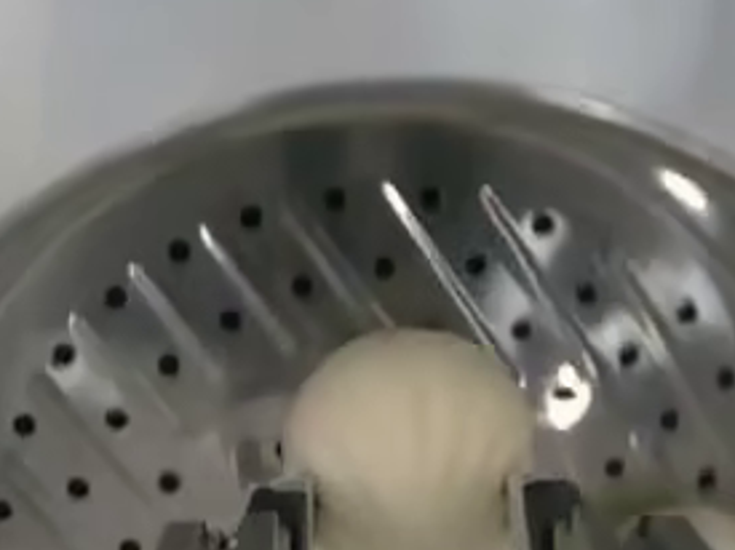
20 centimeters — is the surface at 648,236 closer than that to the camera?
No.

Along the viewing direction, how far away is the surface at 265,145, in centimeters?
25.2 centimeters.

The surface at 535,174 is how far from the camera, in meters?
0.258 meters.

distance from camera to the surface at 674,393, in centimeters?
27.5 centimeters.

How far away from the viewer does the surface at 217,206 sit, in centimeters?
25.5 centimeters.

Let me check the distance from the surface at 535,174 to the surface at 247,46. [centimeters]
18.2 centimeters.

